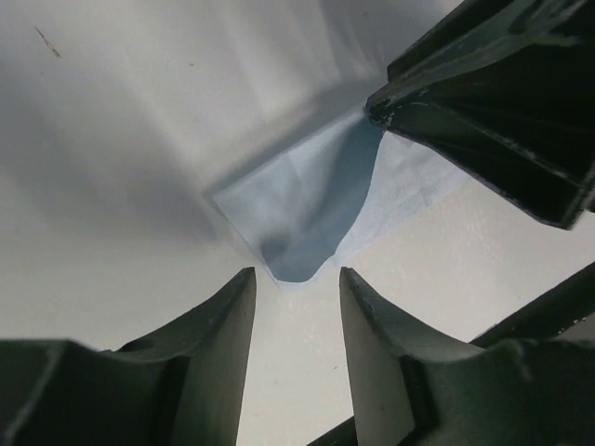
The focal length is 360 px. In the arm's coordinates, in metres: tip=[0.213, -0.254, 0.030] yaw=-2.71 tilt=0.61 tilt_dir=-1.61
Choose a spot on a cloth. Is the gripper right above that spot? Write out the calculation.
Cloth: pixel (308, 194)
Spot straight below the gripper: (282, 249)
Gap right in the picture ≈ 0.013 m
Gap up in the picture ≈ 0.025 m
Picture right, in the arm's axes = (cos(yaw), sin(yaw)) = (cos(-2.71), sin(-2.71)) = (-0.908, -0.418)
Picture up, in the arm's axes = (-sin(yaw), cos(yaw)) = (0.418, -0.908)
Move = gap right × picture right + gap up × picture up = 0.013 × (-0.908, -0.418) + 0.025 × (0.418, -0.908) = (-0.001, -0.028) m
New position = tip + move = (0.213, -0.254) + (-0.001, -0.028) = (0.212, -0.282) m
Distance to move = √((-0.001)² + (-0.028)²) = 0.028 m
Lined up (within 0.02 m)? 0.028 ≥ 0.02, so no
